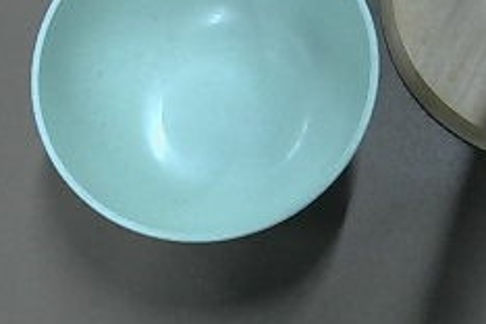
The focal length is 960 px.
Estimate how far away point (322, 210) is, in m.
0.405
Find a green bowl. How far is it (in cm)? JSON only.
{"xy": [204, 65], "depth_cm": 41.2}
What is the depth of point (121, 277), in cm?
41.1
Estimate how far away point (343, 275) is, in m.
0.399
